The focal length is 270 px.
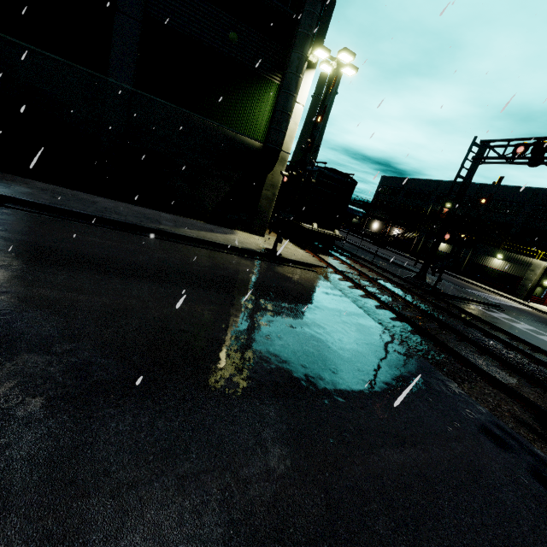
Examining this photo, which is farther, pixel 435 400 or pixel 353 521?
pixel 435 400

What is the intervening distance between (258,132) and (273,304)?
35.9 feet

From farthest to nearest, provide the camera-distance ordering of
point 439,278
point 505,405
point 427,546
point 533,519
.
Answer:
point 439,278 → point 505,405 → point 533,519 → point 427,546

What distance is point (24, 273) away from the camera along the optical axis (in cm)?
524

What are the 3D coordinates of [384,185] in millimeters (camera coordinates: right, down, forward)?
(26760, -21387, 66125)

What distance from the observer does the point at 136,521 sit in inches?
89.4

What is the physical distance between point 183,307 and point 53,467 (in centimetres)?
364

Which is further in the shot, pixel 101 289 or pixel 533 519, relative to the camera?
pixel 101 289

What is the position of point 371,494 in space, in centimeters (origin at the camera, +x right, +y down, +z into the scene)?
(113, 255, 316)

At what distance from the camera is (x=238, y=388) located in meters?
4.11

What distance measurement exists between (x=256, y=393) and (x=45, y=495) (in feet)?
8.15

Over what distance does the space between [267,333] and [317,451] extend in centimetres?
277

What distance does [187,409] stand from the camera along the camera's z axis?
347cm

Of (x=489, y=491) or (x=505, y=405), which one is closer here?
(x=489, y=491)

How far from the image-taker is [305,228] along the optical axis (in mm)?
16734

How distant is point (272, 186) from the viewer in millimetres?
15758

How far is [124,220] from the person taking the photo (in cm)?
1020

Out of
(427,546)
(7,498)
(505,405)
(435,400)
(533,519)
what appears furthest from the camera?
(505,405)

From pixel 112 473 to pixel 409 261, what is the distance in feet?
140

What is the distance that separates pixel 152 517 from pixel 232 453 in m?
0.95

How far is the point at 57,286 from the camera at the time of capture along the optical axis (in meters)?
5.18

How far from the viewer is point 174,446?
9.75 ft

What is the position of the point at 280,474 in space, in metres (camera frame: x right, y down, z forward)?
(0.08, 2.24, 3.04)
